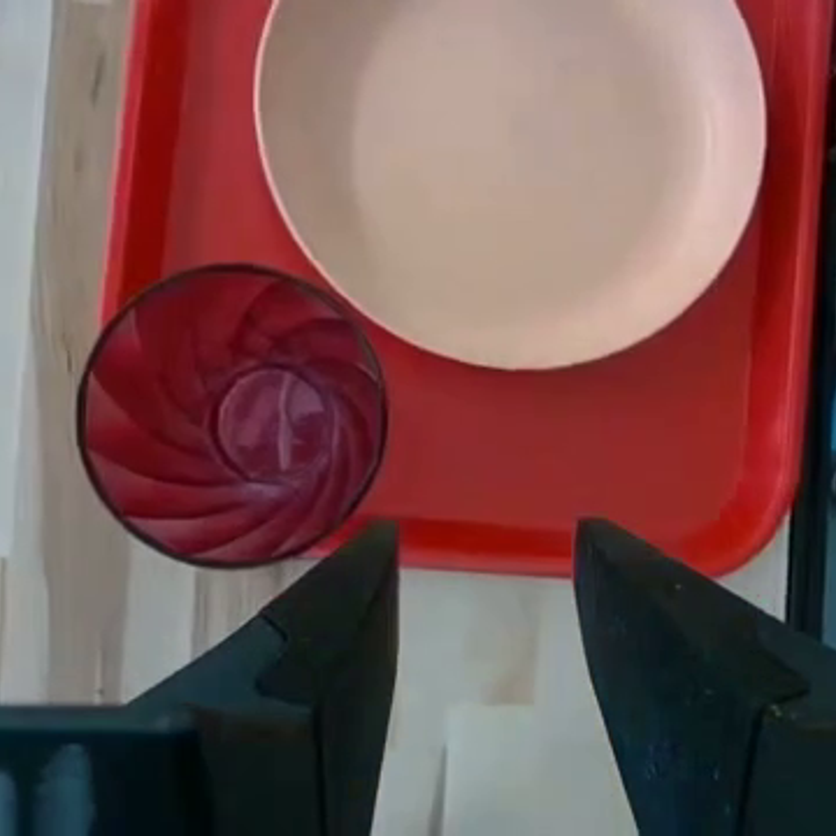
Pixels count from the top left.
Once the photo is flipped top to bottom, which side of the frame holds the dark-red cup, left or right?
A: right
B: left
Answer:
B
Which side of centre would the dark-red cup appear on in a copy of this photo wrongly mirrored left-to-right once, right or left?
A: right
B: left
Answer:
A
Which vertical line of a 3x3 composition grid lies farther from the tray seen at (642, 440): right or left?
A: right
B: left
Answer:
B
